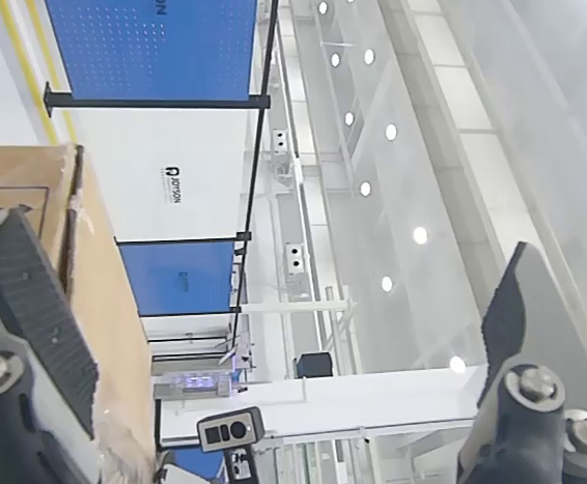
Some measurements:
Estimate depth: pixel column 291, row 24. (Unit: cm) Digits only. 896.0
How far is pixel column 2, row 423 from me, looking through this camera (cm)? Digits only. 7.3
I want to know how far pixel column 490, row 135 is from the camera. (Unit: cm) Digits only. 610.9
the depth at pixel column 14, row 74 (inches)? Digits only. 81.6
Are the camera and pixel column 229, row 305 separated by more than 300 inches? No.
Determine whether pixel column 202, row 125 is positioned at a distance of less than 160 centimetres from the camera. No.
